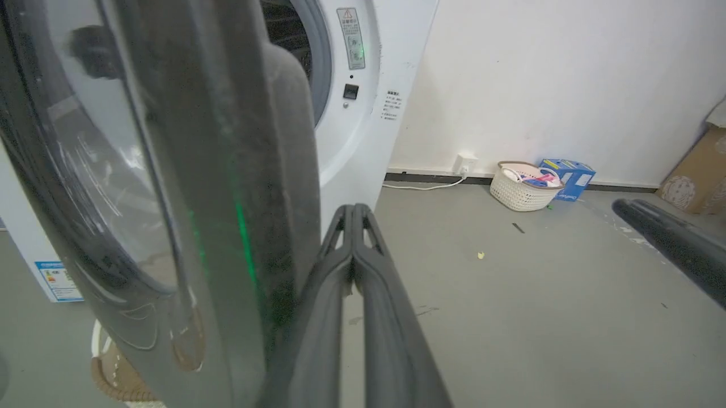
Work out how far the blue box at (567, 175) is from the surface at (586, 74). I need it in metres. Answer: 0.485
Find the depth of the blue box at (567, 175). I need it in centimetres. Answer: 138.7
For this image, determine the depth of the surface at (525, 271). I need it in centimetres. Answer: 92.7
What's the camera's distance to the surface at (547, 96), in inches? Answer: 47.3
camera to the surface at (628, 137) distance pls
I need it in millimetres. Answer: 1516
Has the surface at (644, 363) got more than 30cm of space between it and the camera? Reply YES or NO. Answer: YES.
